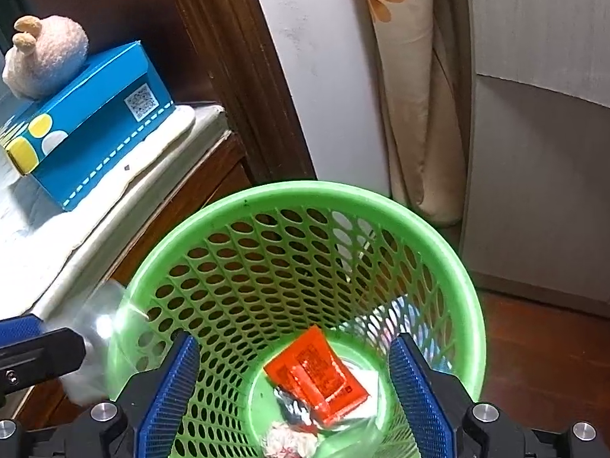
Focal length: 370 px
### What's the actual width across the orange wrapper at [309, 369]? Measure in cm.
approximately 6.9 cm

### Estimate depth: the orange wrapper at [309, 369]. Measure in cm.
approximately 41.7 cm

